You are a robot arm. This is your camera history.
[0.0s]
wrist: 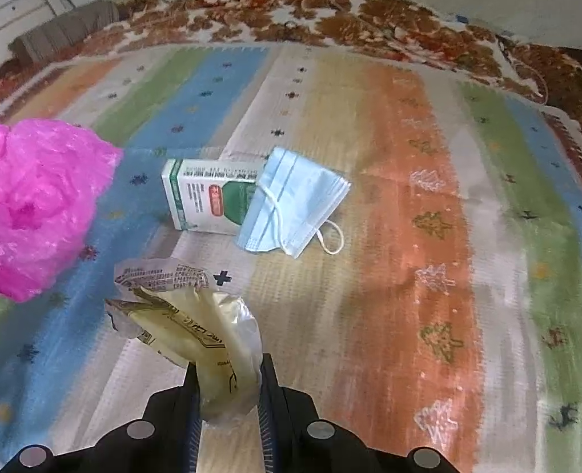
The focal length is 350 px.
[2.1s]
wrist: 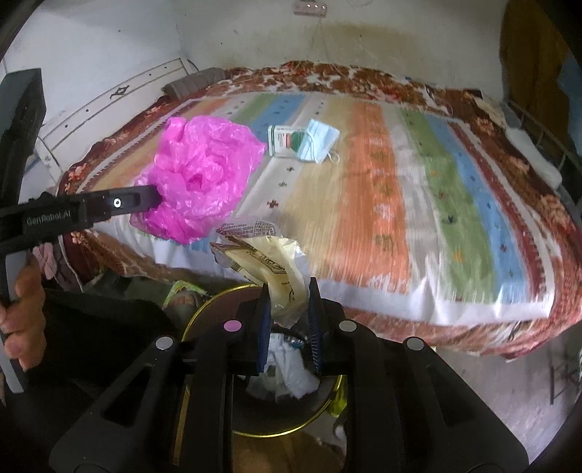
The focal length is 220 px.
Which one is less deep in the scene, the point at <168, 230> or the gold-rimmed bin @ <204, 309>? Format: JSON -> {"estimate": "point at <168, 230>"}
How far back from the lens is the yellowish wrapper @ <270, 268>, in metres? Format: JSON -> {"estimate_m": 0.117}
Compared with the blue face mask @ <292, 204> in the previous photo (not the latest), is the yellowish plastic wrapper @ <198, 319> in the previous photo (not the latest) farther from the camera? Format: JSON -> {"estimate": false}
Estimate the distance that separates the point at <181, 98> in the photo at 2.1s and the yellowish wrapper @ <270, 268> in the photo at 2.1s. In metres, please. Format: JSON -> {"estimate_m": 1.341}
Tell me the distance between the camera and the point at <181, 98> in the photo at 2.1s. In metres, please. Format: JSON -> {"estimate_m": 1.019}
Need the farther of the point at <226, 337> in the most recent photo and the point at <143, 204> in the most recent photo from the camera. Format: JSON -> {"estimate": "point at <143, 204> in the most recent photo"}
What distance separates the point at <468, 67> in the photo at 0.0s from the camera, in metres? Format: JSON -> {"estimate_m": 0.710}
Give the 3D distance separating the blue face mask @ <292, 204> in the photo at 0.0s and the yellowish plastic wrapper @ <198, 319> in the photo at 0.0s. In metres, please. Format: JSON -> {"estimate_m": 0.182}
